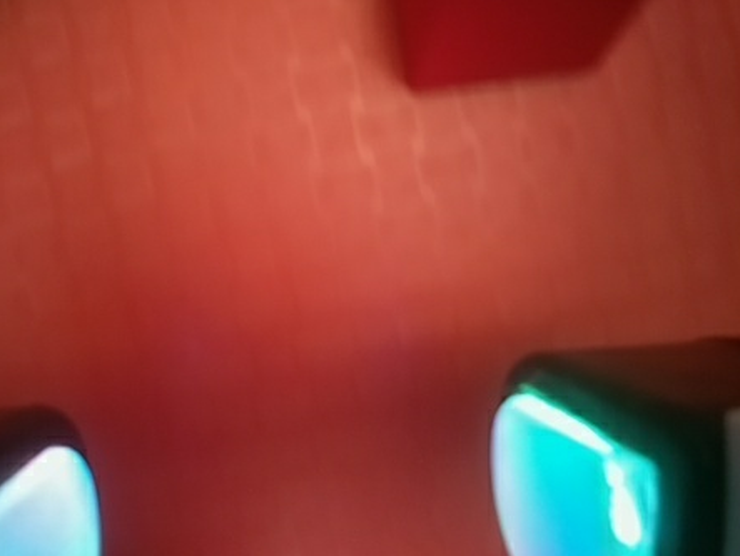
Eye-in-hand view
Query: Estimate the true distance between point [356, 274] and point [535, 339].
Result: 30 millimetres
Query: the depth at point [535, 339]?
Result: 90 millimetres
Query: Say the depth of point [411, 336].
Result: 87 millimetres
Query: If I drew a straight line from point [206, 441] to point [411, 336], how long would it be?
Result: 35 millimetres
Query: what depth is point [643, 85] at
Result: 90 millimetres
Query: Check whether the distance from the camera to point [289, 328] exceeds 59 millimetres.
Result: yes
